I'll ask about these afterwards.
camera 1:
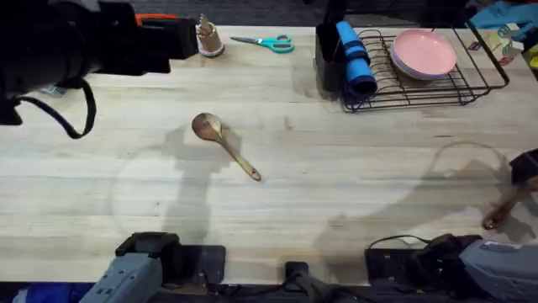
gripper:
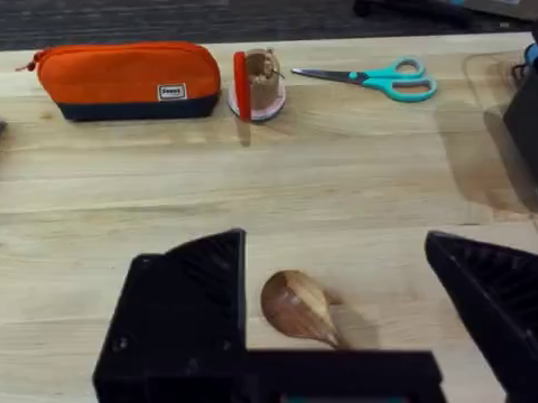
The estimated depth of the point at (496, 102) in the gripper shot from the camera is 0.612 metres.
